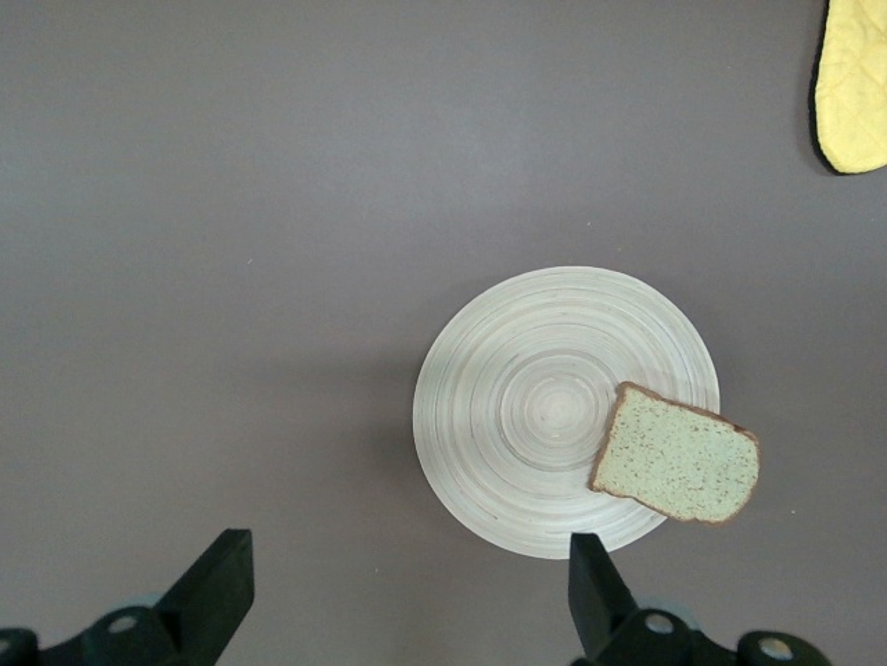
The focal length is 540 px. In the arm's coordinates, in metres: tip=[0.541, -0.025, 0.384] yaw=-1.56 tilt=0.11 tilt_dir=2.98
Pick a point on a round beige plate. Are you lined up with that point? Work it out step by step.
Round beige plate: pixel (534, 403)
Spot straight below the gripper: (444, 329)
Offset right in the picture ≈ 0.089 m
Offset up in the picture ≈ -0.080 m
Picture right, in the arm's axes = (cos(yaw), sin(yaw)) = (cos(-1.56), sin(-1.56)) = (0.011, -1.000)
Picture up, in the arm's axes = (-sin(yaw), cos(yaw)) = (1.000, 0.011)
Move = offset right · picture right + offset up · picture up = 0.089 · (0.011, -1.000) + (-0.080) · (1.000, 0.011) = (-0.079, -0.090) m
Target = tip + move = (0.541, -0.025) + (-0.079, -0.090) = (0.462, -0.115) m
Length of the move = √((-0.079)² + (-0.090)²) = 0.120 m
Lined up (within 0.02 m)? 0.120 ≥ 0.02, so no
